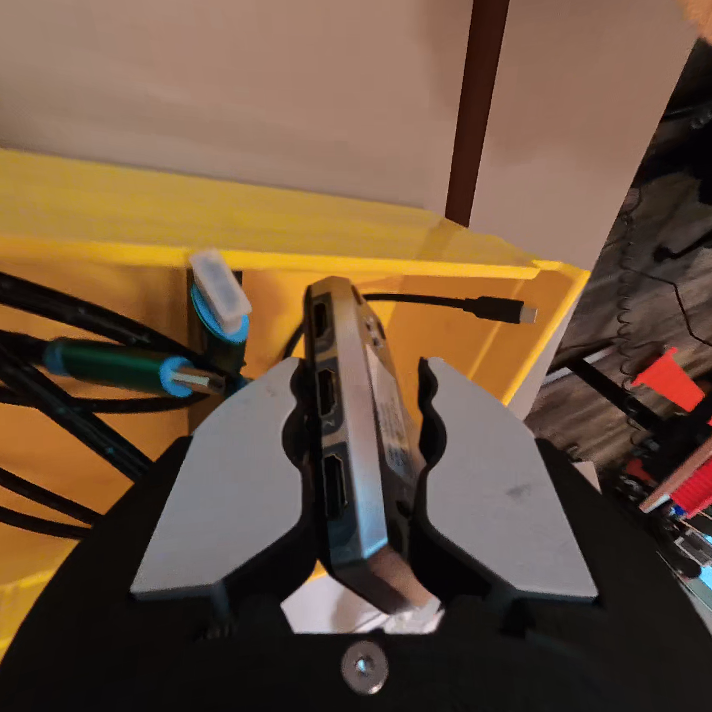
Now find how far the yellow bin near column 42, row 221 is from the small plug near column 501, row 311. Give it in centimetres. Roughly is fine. around 17 cm
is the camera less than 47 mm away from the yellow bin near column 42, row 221 nope
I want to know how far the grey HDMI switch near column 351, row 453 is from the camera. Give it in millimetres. around 95 mm
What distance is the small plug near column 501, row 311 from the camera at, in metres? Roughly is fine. around 0.20 m
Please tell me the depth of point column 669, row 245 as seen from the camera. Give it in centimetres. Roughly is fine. around 191 cm
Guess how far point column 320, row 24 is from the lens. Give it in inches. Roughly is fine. around 7 in
